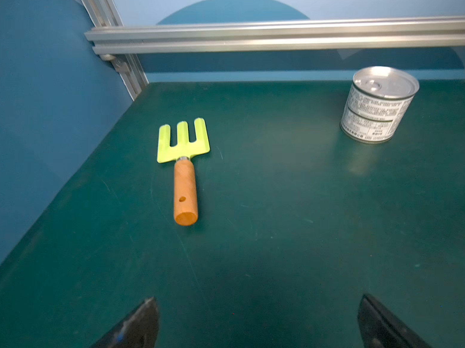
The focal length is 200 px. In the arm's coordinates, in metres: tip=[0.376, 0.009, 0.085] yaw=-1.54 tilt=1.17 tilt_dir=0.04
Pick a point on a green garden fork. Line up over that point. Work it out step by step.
Green garden fork: at (182, 164)
Spot straight below the gripper: (264, 321)
Offset right in the picture ≈ -0.091 m
Offset up in the picture ≈ 0.141 m
Picture right, in the arm's axes = (cos(yaw), sin(yaw)) = (cos(-1.54), sin(-1.54)) = (0.031, -1.000)
Picture up, in the arm's axes = (-sin(yaw), cos(yaw)) = (1.000, 0.031)
Move = offset right × picture right + offset up × picture up = -0.091 × (0.031, -1.000) + 0.141 × (1.000, 0.031) = (0.138, 0.095) m
Goal = tip + move = (0.376, 0.009) + (0.138, 0.095) = (0.514, 0.104) m
Distance to move = √(0.138² + 0.095²) = 0.168 m
Lined up before moving (within 0.02 m)? 0.168 ≥ 0.02, so no
